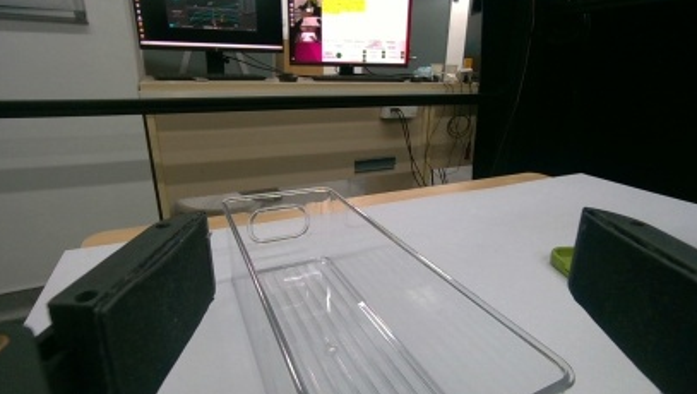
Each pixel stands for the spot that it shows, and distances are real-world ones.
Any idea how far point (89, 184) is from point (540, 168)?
Roughly 1744 mm.
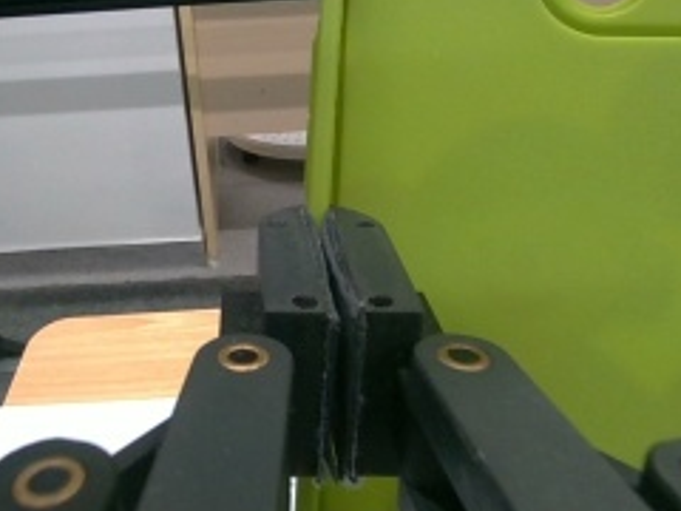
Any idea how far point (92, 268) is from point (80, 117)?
Roughly 389 mm.
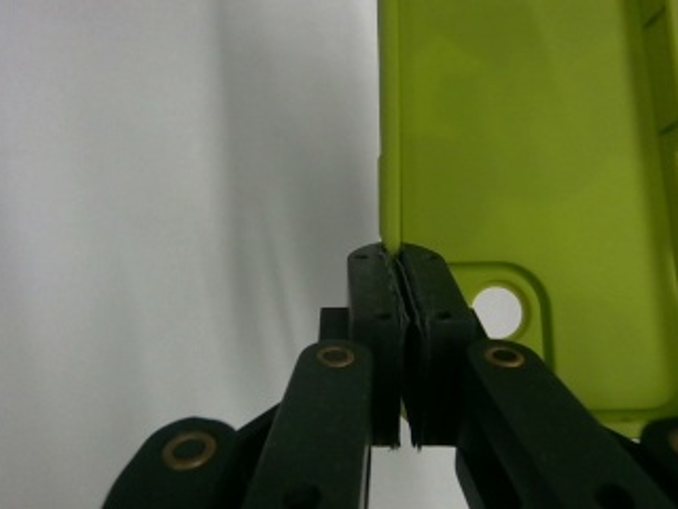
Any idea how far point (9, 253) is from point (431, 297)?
Roughly 129 mm.
